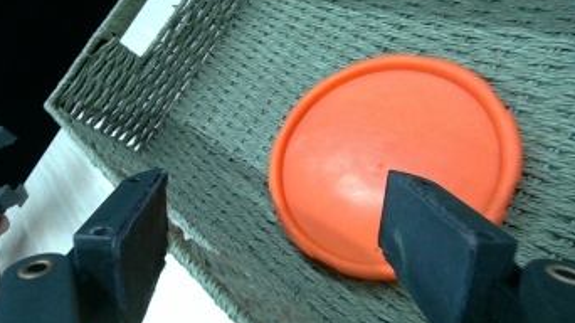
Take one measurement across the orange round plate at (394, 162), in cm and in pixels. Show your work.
Actual size ≈ 14.5 cm
Opposite edges: (281, 220), (501, 104)
Apparent size = √((501 − 281)² + (220 − 104)²) = 249 px
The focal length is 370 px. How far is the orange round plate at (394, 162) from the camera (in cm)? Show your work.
Depth = focal length × actual size ÷ apparent size = 370 × 14.5 ÷ 249 = 21.5 cm
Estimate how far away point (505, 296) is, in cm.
6.6
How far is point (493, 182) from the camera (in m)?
0.198
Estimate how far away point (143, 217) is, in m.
0.081
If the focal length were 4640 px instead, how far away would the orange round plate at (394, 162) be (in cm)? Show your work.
Depth = focal length × actual size ÷ apparent size = 4640 × 14.5 ÷ 249 = 270.2 cm
